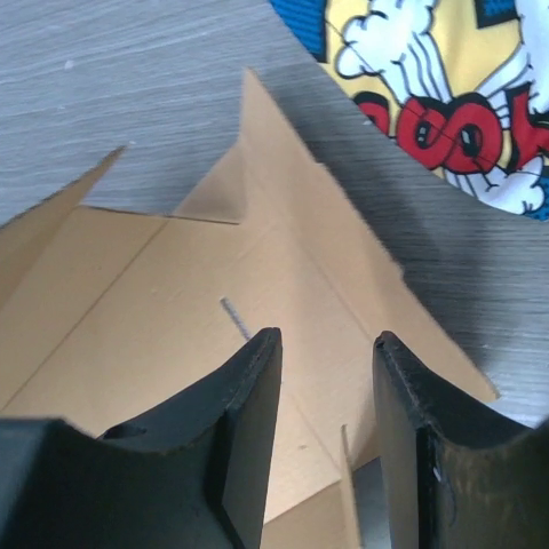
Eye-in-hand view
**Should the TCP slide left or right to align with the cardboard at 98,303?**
Left.

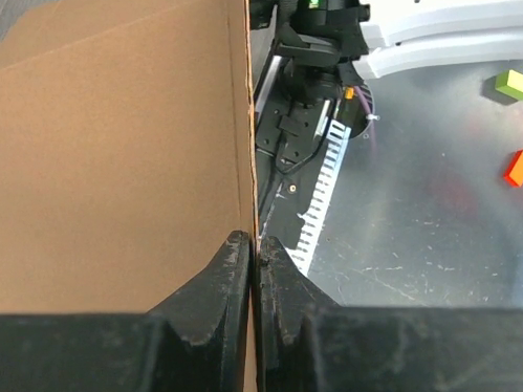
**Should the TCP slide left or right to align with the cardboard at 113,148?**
Left.

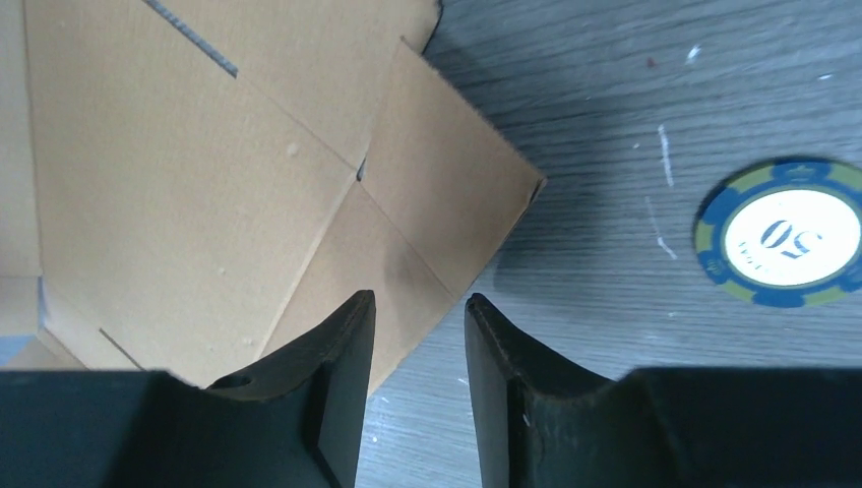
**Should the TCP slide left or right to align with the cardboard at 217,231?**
Left.

